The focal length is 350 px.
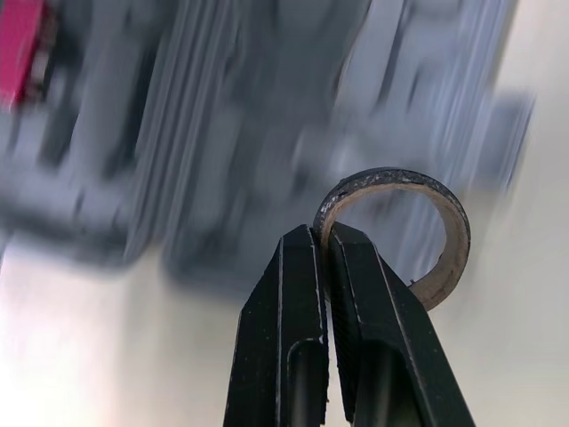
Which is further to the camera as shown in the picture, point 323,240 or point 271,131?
point 271,131

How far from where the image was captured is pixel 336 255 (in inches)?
2.99

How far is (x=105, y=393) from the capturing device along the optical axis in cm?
17.2

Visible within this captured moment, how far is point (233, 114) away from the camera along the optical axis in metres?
0.149

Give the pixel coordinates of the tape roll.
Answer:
(444, 240)

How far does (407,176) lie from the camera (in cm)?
8.0

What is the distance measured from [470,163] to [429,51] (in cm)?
5.2

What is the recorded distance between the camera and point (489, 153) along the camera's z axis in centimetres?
15.4

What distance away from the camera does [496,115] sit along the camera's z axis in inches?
6.00

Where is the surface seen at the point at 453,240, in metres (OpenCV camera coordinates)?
(0.041, 0.006, 0.084)

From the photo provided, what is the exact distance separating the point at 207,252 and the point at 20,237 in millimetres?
86

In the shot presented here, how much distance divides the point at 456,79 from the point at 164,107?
12.8 centimetres

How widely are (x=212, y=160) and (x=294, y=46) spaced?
0.201 ft

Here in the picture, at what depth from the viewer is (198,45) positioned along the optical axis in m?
0.148

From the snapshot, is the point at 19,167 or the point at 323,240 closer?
the point at 323,240

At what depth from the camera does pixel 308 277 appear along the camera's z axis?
6.8 cm

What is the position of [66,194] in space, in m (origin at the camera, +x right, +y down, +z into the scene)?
(-0.098, -0.009, 0.155)
